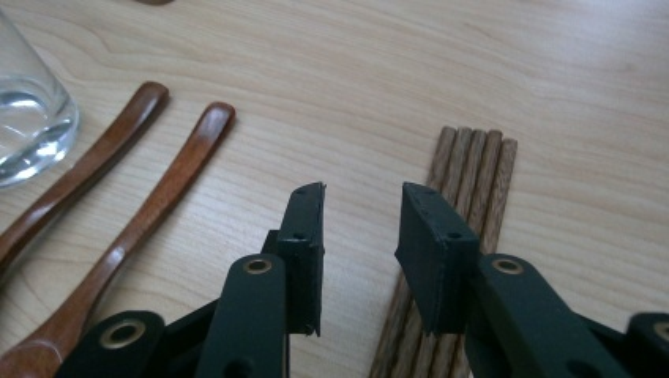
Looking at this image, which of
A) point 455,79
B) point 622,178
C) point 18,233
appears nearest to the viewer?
point 18,233

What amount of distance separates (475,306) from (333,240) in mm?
81

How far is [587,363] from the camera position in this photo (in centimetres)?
4.7

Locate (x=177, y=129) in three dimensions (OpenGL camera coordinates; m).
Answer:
(-0.079, 0.030, -0.173)

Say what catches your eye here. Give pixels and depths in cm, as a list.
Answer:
- chopsticks (474, 169): 15.5 cm

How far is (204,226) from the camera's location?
0.482 ft

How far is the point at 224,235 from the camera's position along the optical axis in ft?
0.476

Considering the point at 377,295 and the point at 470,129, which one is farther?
the point at 470,129

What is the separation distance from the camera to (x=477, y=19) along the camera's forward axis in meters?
0.219

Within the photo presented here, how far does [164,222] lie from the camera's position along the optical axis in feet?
0.485

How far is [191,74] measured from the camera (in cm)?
19.2

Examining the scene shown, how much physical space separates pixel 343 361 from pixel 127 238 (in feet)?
0.312

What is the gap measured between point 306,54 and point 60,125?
13.1 centimetres

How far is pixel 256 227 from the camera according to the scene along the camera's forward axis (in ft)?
0.482

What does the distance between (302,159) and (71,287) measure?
107mm

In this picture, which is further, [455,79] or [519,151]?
[455,79]

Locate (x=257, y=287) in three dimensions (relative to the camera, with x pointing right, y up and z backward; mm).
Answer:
(-14, -18, -62)

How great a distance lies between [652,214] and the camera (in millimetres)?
152
